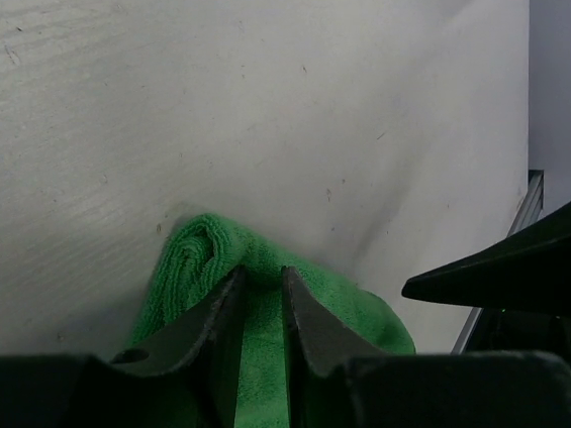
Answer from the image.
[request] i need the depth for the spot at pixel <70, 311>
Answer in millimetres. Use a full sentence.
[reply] The estimated depth of the spot at pixel <70, 311> from the camera is 119 millimetres.
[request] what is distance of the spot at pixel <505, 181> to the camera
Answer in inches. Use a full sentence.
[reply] From where the picture was taken, the spot at pixel <505, 181> is about 19.6 inches away.
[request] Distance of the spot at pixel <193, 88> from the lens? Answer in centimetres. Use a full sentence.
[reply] Measured from the camera, the spot at pixel <193, 88> is 14.1 centimetres away.
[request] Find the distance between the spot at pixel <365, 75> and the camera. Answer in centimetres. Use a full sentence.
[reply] The spot at pixel <365, 75> appears at a camera distance of 22.4 centimetres.
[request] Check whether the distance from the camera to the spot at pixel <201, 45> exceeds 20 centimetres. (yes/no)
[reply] no
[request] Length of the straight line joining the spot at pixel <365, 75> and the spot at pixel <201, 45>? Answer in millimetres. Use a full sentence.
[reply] The actual distance between the spot at pixel <365, 75> and the spot at pixel <201, 45> is close to 114 millimetres.
